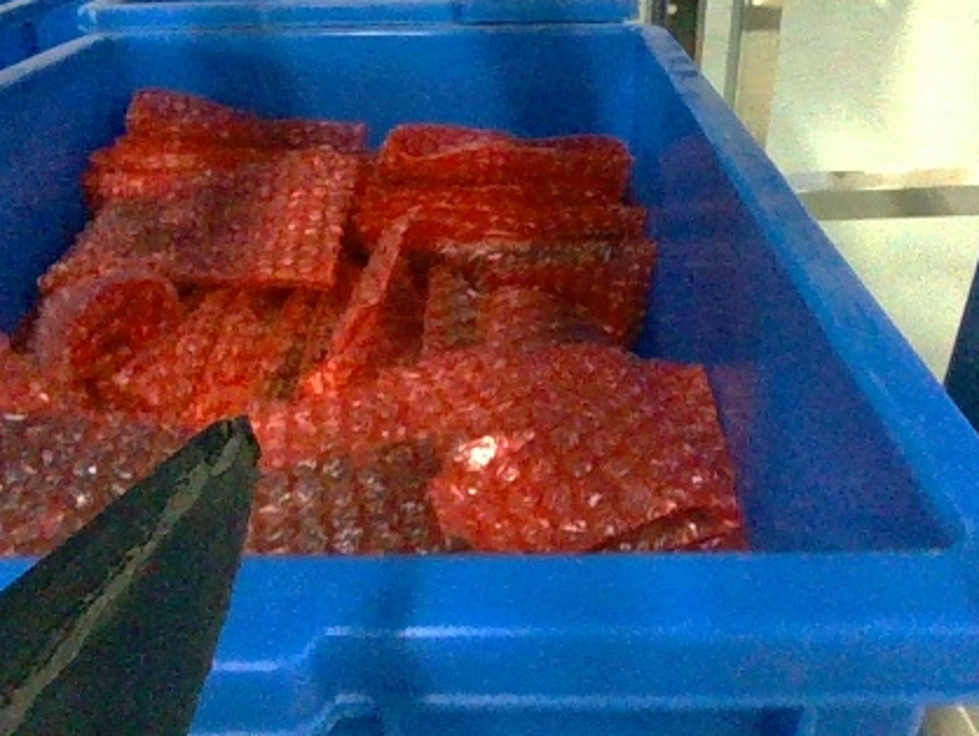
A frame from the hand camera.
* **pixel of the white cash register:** Not visible.
